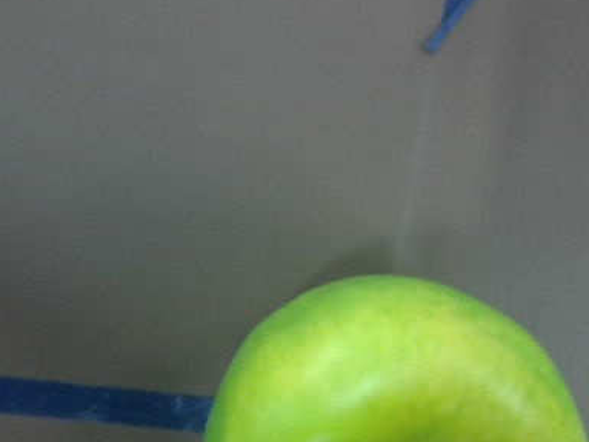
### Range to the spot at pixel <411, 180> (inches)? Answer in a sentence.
Seen from the camera, the spot at pixel <411, 180> lies at a depth of 7.1 inches.

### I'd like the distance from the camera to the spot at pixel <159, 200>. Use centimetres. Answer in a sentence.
The spot at pixel <159, 200> appears at a camera distance of 17.6 centimetres.

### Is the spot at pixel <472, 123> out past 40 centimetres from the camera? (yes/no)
no

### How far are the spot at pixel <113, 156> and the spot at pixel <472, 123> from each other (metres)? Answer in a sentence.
A string stretched from the spot at pixel <113, 156> to the spot at pixel <472, 123> would measure 0.089 metres.

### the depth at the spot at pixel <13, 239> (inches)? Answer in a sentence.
Along the camera's viewing axis, the spot at pixel <13, 239> is 6.9 inches out.

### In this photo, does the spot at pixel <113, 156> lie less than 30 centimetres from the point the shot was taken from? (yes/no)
yes

